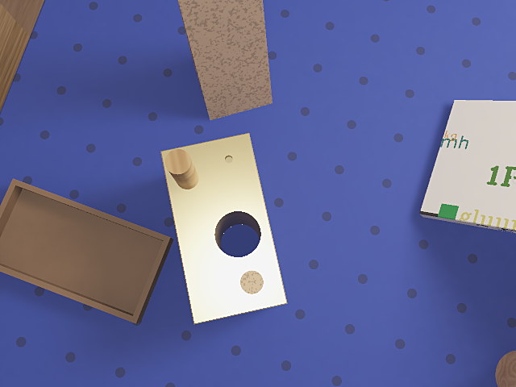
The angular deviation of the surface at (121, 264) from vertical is 90°.
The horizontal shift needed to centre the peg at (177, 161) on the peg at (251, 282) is 6 cm.
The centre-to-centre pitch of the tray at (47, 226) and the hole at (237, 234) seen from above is 10 cm.
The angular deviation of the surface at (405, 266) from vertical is 90°.
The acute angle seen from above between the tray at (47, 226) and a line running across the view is 20°.
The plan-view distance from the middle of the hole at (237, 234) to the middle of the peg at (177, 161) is 4 cm.
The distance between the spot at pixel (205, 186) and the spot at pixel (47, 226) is 12 cm.
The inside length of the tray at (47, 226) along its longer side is 10 cm.
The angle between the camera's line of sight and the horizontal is 80°.
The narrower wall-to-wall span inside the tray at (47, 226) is 5 cm.
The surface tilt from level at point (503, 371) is 90°.
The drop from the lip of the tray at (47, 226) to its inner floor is 1 cm.
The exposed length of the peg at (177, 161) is 4 cm.
